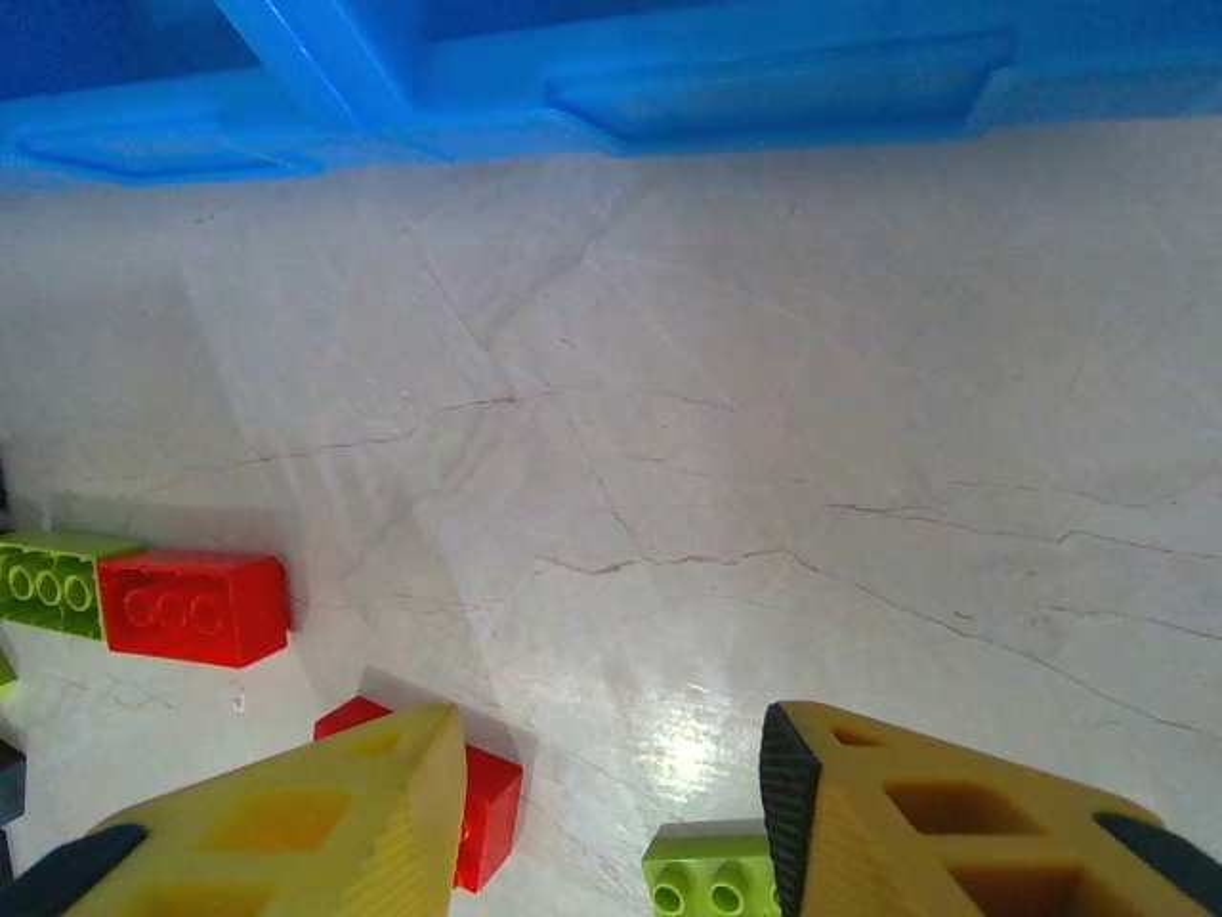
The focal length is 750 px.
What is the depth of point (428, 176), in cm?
20.8
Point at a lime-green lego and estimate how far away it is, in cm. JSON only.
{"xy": [697, 877], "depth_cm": 19.5}
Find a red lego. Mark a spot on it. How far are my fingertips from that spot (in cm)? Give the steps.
Where the fingertips would meet: at (614, 744), depth ≈ 9.3 cm
Red lego: at (193, 606), depth ≈ 23.8 cm
Ahead = object depth - fingertip depth = 23.8 - 9.3 = 14.5 cm
Right of the fingertips ≈ -13.2 cm
Down from the fingertips ≈ 1.1 cm
Total distance = √(ahead² + right² + down²) = √(14.5² + (-13.2)² + 1.1²) = 19.6 cm
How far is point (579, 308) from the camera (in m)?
0.196
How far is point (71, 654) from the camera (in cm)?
30.4
